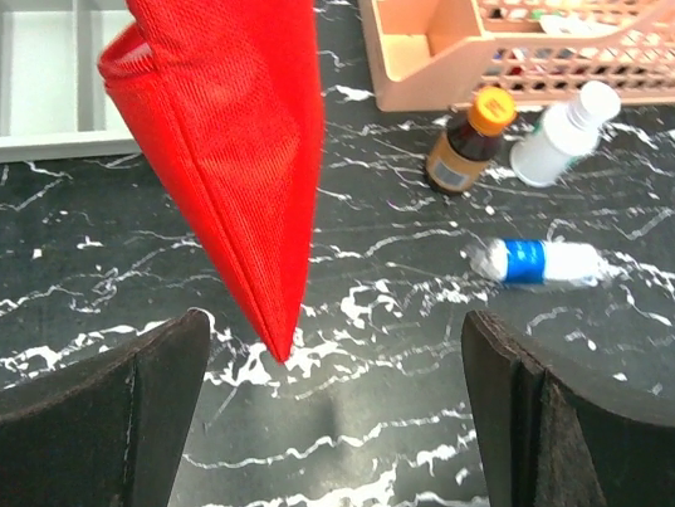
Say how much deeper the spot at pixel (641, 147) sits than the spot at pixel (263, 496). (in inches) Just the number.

5.3

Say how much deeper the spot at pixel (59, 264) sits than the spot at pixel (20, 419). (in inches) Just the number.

11.3

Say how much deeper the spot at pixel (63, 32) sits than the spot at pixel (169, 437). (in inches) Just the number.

11.8

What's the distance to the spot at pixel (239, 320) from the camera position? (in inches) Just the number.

14.1

